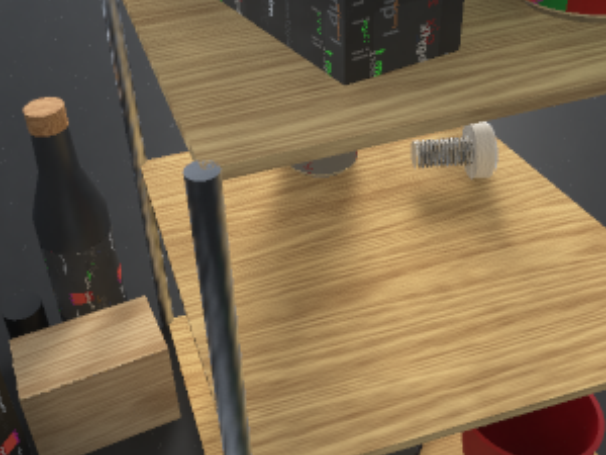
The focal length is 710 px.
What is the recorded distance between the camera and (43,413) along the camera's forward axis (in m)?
0.501

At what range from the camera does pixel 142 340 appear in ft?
1.728

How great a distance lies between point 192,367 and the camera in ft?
1.974

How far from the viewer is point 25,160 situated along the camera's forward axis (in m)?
0.868

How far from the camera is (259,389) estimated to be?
0.371 m

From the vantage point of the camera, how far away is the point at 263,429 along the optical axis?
1.156ft

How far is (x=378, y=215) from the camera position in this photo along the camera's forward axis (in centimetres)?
48.0
